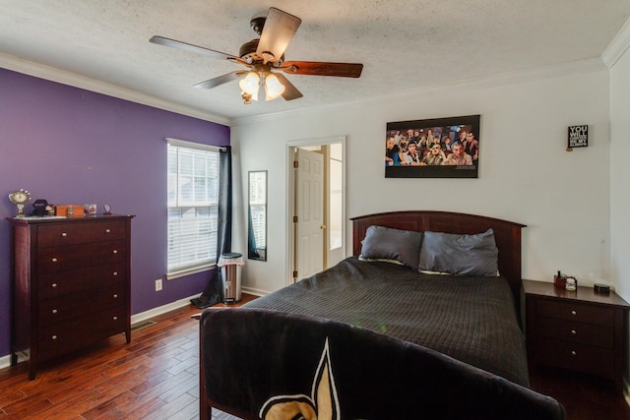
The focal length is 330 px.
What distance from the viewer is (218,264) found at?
4219mm

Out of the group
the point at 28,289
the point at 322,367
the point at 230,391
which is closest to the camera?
the point at 322,367

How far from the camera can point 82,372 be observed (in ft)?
8.29

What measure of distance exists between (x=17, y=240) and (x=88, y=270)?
0.53 meters

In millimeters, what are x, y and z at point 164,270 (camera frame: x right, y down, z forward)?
(-1749, 711, 3801)

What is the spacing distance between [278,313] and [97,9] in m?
2.02

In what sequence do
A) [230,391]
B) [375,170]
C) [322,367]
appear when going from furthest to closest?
[375,170]
[230,391]
[322,367]

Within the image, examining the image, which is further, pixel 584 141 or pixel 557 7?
pixel 584 141

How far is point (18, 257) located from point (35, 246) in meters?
0.29

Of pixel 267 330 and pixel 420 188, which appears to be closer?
pixel 267 330

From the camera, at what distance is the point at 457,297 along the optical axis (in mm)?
2100

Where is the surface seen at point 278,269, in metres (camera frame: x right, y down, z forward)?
(-0.49, 0.78, 4.31)

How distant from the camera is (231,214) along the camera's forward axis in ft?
15.0

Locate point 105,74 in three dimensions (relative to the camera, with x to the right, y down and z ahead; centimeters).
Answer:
(-186, -121, 291)

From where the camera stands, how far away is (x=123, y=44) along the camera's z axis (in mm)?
2344

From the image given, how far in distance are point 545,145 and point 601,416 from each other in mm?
2008

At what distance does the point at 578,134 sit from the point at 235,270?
148 inches

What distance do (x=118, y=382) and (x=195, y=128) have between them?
9.44 feet

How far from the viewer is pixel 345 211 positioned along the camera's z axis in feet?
12.4

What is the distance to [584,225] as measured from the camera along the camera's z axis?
8.73ft

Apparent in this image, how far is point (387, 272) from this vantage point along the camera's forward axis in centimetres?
276

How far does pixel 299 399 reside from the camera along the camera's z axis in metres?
1.40

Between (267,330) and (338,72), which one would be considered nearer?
(267,330)
